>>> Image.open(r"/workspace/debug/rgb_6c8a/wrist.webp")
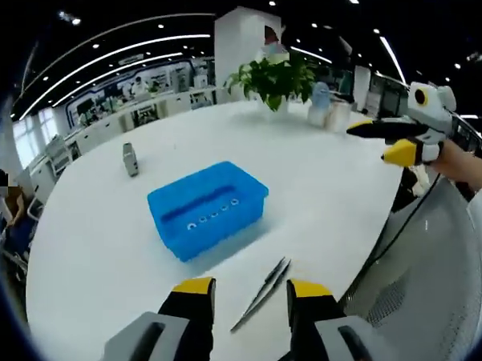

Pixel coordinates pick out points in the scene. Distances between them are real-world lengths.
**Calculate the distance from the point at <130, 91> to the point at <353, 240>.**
577 centimetres.

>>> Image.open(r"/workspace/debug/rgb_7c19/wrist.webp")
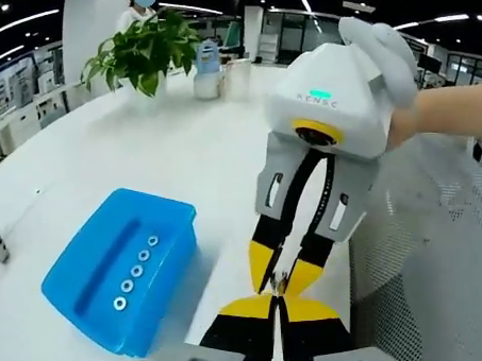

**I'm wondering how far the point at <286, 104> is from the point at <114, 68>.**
66 centimetres.

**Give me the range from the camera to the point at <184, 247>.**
22 centimetres.

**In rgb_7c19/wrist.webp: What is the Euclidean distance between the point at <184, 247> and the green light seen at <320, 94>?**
19 centimetres.

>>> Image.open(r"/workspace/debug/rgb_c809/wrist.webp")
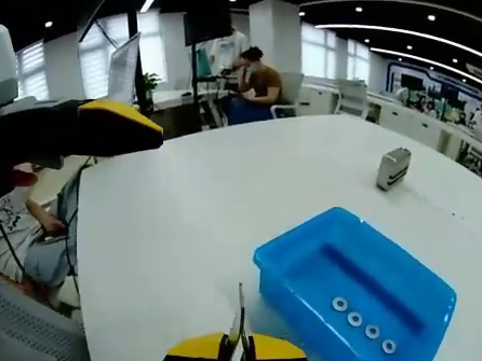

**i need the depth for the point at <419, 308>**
14 centimetres.

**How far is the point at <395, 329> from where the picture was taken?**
14 centimetres.

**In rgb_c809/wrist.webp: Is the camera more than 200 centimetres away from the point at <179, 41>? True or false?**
True.

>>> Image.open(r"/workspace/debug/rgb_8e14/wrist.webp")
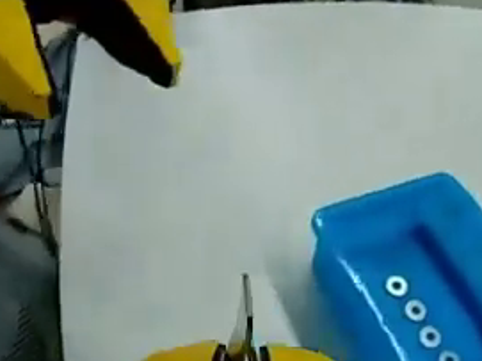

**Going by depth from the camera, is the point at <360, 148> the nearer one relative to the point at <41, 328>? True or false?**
False.

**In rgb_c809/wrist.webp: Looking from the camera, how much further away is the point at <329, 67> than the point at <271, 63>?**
145 centimetres.

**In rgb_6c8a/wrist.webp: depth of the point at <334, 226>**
25 centimetres.

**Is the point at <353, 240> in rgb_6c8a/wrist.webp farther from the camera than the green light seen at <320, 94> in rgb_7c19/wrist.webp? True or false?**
True.

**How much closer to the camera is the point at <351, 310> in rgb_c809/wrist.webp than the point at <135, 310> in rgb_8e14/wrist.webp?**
6 centimetres.

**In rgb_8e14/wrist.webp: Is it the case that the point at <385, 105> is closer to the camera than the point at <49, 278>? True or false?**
False.

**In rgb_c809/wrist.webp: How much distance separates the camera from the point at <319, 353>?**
13 centimetres.

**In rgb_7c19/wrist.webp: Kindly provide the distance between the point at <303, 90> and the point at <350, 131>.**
3 centimetres.

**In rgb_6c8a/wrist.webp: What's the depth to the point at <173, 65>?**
400 centimetres.

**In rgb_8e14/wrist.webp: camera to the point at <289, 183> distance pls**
32 centimetres.

